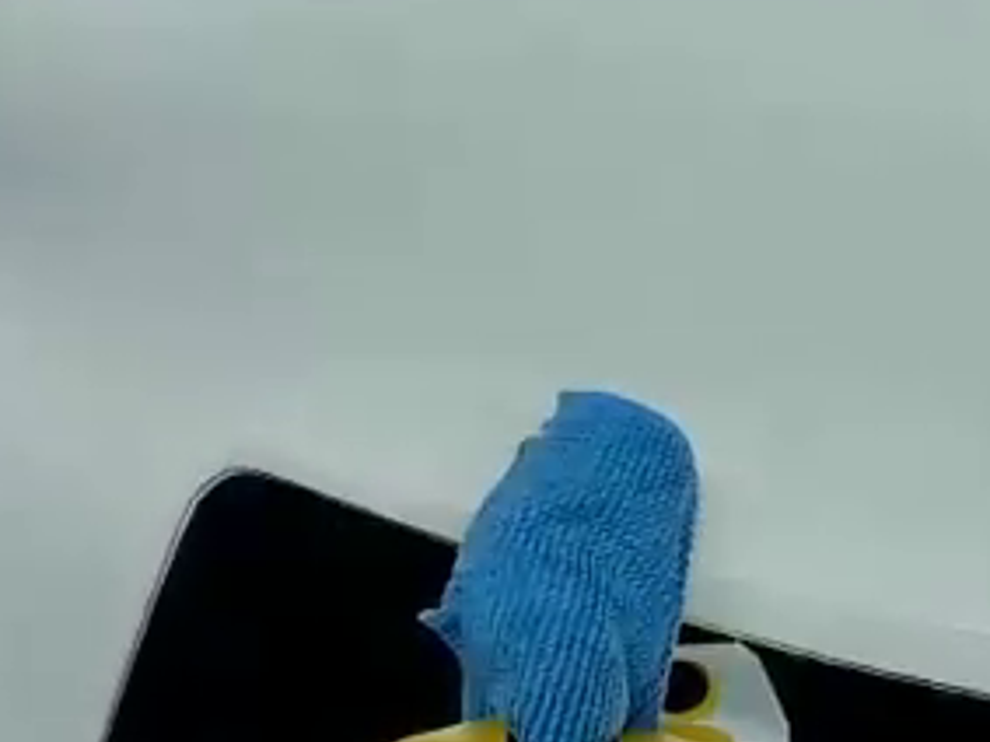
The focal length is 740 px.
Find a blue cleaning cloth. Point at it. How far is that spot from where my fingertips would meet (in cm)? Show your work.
Where the fingertips would meet: at (579, 697), depth ≈ 12.8 cm
Blue cleaning cloth: at (564, 596), depth ≈ 10.1 cm
Ahead = object depth - fingertip depth = 10.1 - 12.8 = -2.7 cm
Right of the fingertips ≈ -0.5 cm
Down from the fingertips ≈ -2.7 cm
Total distance = √(ahead² + right² + down²) = √((-2.7)² + (-0.5)² + (-2.7)²) = 3.9 cm
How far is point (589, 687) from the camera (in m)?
0.09
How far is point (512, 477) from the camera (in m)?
0.12
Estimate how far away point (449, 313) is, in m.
0.17
